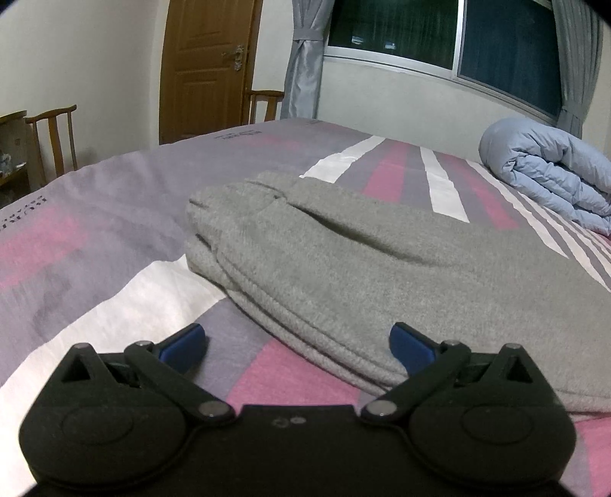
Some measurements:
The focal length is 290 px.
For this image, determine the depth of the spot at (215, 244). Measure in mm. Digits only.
169
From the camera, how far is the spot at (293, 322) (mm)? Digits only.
141
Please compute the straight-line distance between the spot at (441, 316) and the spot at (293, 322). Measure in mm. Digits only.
93
